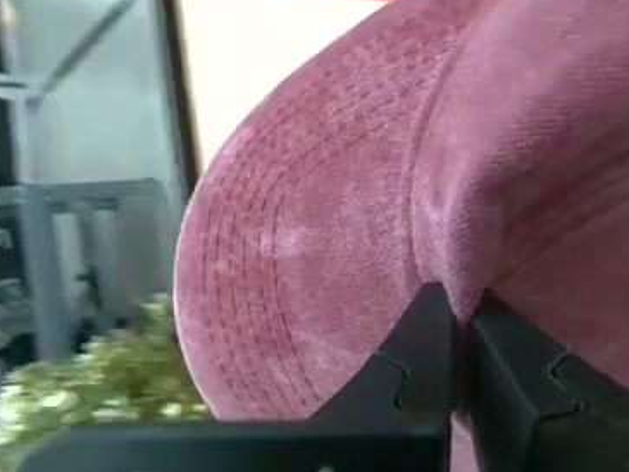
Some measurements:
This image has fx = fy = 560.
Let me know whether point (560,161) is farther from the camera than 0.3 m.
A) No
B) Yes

A

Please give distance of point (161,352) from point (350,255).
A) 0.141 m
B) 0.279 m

B

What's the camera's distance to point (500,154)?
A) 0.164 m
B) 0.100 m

B

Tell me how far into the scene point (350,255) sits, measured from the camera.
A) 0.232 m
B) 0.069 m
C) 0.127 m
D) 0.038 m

C

